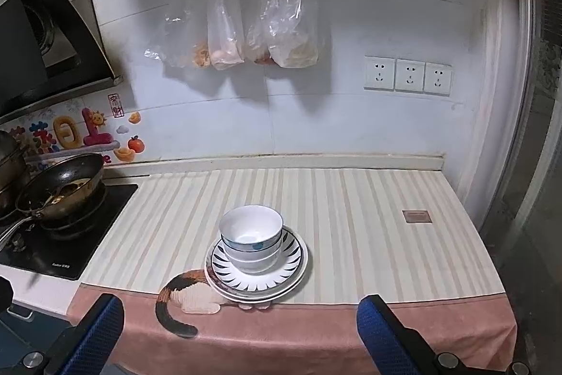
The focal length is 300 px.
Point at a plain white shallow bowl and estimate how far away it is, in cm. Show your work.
Pixel: (247, 228)
Edge pixels: (219, 228), (282, 228)
Apparent size = 282 - 219 = 63 px
Physical size ≈ 11.6 cm
Depth = focal length × physical size / apparent size = 300 × 11.6 / 63 = 55.2 cm
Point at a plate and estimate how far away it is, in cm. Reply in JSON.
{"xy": [239, 286], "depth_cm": 54.8}
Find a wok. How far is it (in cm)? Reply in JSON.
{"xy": [61, 189], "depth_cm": 84.2}
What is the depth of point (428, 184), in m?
0.743
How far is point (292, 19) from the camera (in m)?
0.499
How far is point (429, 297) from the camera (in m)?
0.481
